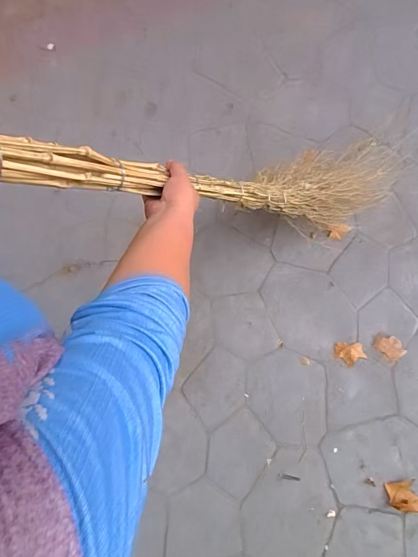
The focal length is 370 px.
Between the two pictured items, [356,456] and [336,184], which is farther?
[356,456]

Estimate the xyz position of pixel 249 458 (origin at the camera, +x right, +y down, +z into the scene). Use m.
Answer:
(0.141, 0.603, 1.179)

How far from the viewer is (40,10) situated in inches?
66.06

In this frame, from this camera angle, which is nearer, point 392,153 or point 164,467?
point 164,467

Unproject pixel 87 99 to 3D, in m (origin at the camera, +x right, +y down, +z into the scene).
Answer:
(-0.476, -0.706, 1.559)

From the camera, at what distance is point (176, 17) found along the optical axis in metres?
1.729

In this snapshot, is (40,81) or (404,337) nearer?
(404,337)

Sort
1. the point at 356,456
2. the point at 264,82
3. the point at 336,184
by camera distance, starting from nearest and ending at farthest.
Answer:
the point at 336,184, the point at 356,456, the point at 264,82

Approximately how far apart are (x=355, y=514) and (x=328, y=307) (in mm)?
706

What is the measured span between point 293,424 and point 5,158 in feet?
3.747

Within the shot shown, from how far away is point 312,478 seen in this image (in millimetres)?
1136

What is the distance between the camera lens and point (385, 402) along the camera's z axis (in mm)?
1208

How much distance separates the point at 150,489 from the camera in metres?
1.188

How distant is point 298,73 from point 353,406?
1365 mm

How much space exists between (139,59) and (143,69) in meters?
0.053

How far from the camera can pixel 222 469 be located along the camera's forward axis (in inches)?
46.36

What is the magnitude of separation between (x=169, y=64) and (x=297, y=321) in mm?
1211

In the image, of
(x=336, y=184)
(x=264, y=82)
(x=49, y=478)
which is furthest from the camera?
(x=264, y=82)

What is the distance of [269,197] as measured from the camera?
0.836m

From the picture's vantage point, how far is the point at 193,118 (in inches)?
60.03

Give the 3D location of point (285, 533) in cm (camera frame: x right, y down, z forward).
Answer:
(25.0, 82.3, 111.5)

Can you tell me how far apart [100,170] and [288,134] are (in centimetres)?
123.3

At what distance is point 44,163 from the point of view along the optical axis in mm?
388
